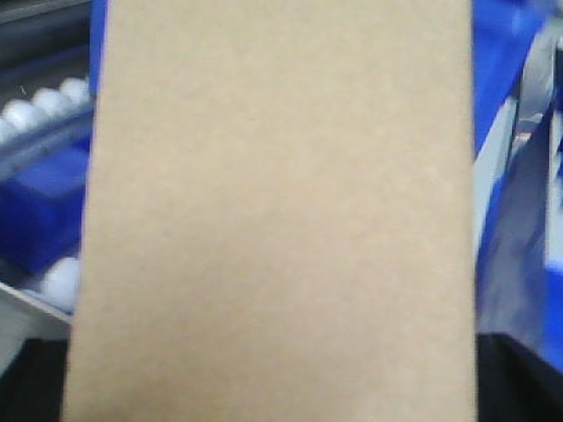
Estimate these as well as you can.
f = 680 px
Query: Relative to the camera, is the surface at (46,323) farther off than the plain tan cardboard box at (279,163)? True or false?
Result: True
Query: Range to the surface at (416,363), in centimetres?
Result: It's roughly 9 cm from the lens.
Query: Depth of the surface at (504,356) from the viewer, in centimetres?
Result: Somewhere near 10 cm.
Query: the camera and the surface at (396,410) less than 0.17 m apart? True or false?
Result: True
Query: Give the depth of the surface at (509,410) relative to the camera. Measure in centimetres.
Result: 9 cm.
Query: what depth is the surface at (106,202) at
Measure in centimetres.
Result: About 9 cm.
